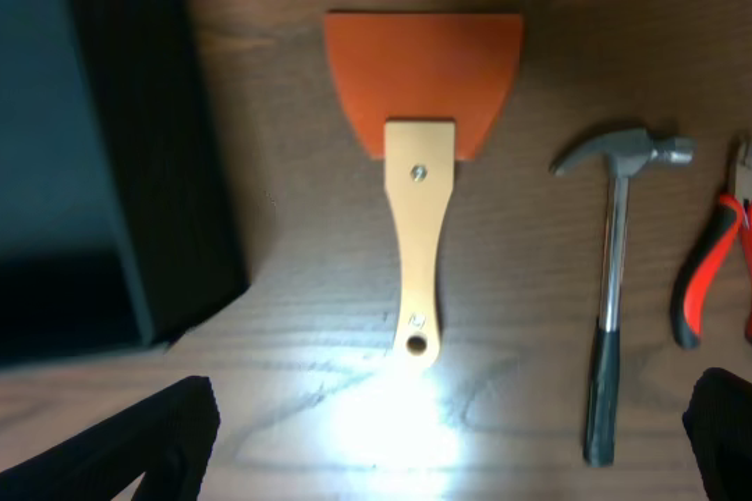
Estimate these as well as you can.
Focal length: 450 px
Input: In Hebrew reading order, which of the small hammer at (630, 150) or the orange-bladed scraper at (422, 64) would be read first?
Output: the small hammer
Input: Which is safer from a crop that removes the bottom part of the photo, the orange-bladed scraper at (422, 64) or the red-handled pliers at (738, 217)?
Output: the orange-bladed scraper
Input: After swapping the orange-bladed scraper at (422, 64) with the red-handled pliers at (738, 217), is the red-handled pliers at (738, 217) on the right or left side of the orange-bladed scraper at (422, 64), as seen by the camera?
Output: left
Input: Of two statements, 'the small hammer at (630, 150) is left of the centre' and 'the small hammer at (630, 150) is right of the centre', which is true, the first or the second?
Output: the second
